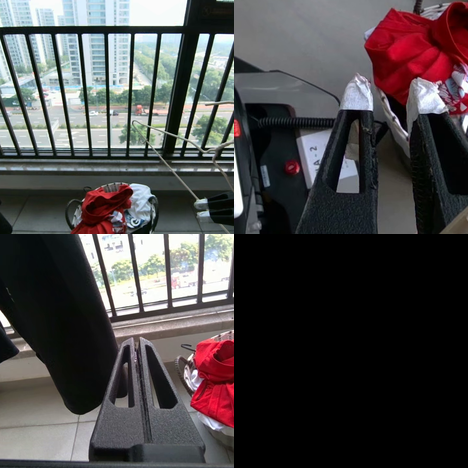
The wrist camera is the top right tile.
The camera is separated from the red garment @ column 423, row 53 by 60.1 centimeters.
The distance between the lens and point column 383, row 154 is 92.8 centimeters.
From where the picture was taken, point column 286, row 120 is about 70.3 centimeters away.
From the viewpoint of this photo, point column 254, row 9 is 109.7 centimeters away.
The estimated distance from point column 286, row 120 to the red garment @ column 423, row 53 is 30.3 centimeters.
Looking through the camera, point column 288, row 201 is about 66.6 centimeters away.
